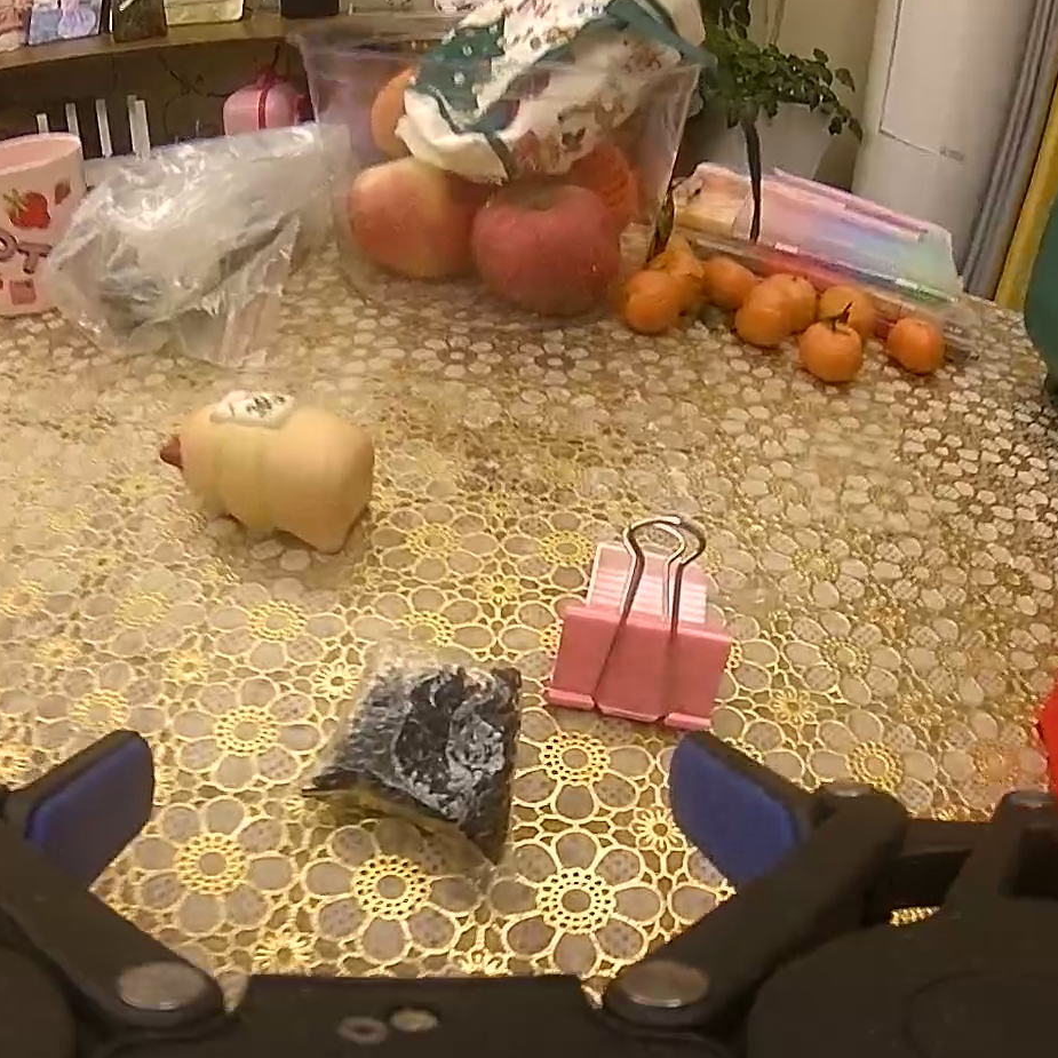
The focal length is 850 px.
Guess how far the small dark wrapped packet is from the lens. 8.5 inches from the camera.
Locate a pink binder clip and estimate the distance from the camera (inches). (637, 631), 9.2 inches
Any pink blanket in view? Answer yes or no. No
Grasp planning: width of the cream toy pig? 1.9 inches or so.
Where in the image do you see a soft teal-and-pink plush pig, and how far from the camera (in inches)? I don't see a soft teal-and-pink plush pig.
